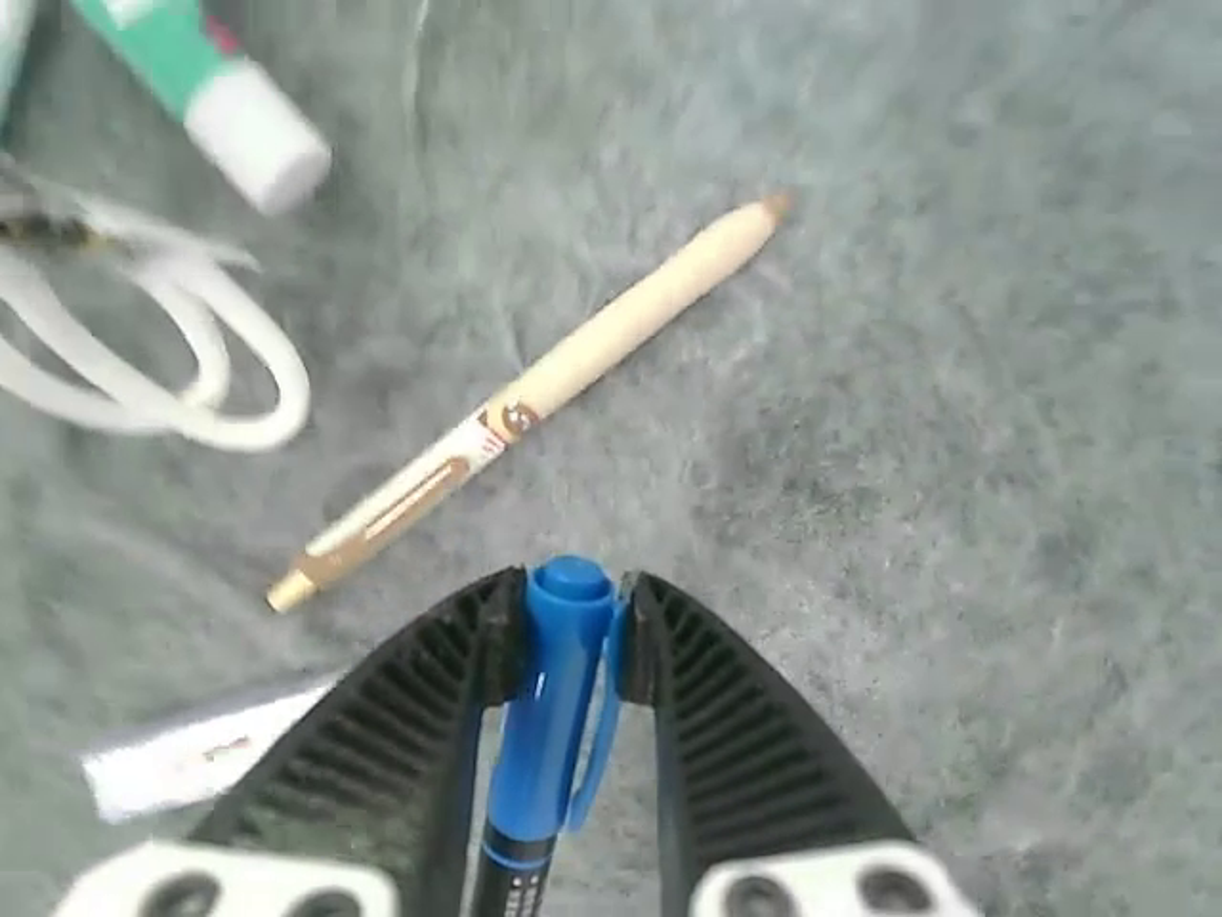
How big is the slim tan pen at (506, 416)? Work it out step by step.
Physical size: about 15.7 cm
Edges: (268, 602), (787, 197)
Size in the image = sqrt((787 - 268)^2 + (602 - 197)^2) = 658 px
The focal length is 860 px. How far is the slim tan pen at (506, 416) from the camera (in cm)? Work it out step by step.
Depth = focal length * physical size / size in the image = 860 * 15.7 / 658 = 20.5 cm
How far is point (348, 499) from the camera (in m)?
0.21
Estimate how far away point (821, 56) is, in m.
0.20
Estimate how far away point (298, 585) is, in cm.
20.6
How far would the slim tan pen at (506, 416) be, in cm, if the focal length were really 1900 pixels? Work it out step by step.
Depth = focal length * physical size / size in the image = 1900 * 15.7 / 658 = 45.3 cm
